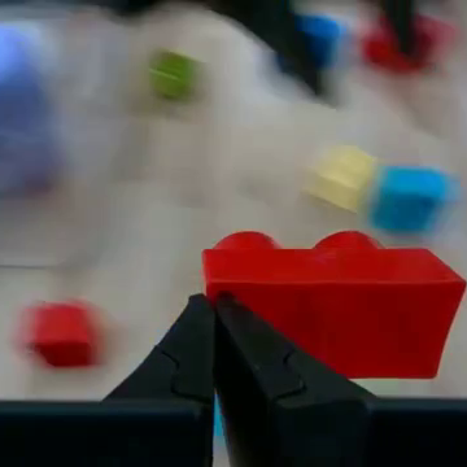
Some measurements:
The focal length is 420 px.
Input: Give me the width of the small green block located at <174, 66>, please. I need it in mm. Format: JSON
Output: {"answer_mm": 35}
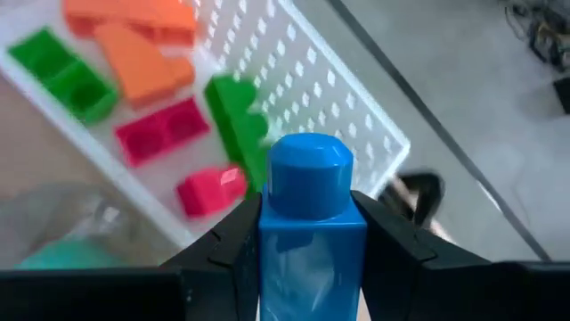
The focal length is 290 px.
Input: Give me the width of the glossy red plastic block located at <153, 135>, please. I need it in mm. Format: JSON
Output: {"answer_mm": 30}
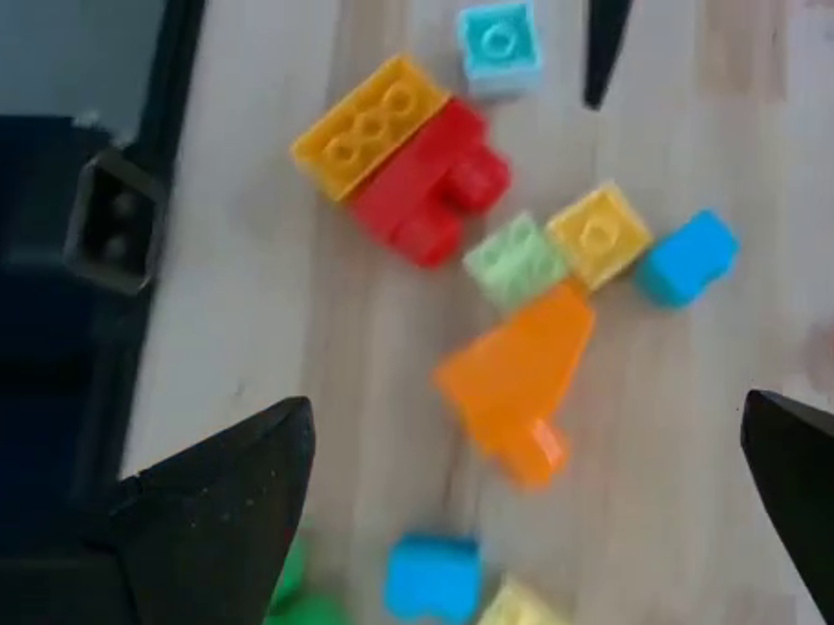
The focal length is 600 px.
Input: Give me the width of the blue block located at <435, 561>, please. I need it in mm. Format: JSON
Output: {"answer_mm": 32}
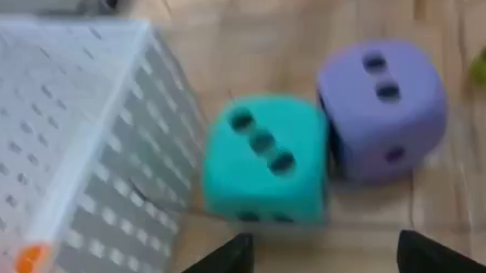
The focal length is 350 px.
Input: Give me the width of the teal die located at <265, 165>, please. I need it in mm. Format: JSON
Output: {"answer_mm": 79}
